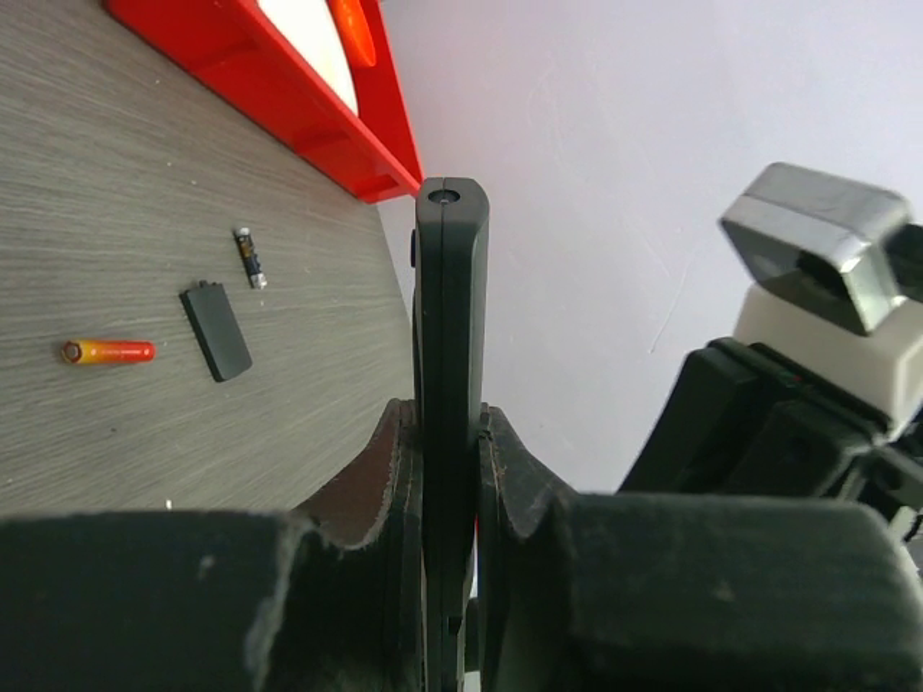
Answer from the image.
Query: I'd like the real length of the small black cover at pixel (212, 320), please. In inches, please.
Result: 2.2 in
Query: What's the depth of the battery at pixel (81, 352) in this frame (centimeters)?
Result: 23.2 cm
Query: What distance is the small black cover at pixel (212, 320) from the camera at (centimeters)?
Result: 33.4 cm
